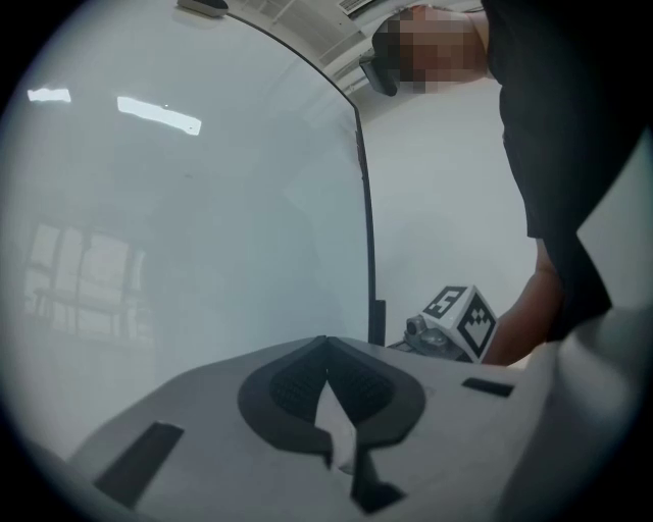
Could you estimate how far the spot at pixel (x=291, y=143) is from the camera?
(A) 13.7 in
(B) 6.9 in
B
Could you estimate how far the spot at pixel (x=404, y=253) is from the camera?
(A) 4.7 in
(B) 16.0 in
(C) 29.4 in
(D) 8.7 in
C
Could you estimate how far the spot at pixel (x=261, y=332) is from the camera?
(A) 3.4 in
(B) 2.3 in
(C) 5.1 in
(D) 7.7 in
C
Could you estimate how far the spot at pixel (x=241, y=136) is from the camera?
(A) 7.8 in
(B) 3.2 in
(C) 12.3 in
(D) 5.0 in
D
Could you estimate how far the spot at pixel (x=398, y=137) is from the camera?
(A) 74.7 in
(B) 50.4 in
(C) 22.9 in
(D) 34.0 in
D
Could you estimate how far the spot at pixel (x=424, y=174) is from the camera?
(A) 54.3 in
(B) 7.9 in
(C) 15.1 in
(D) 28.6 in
D
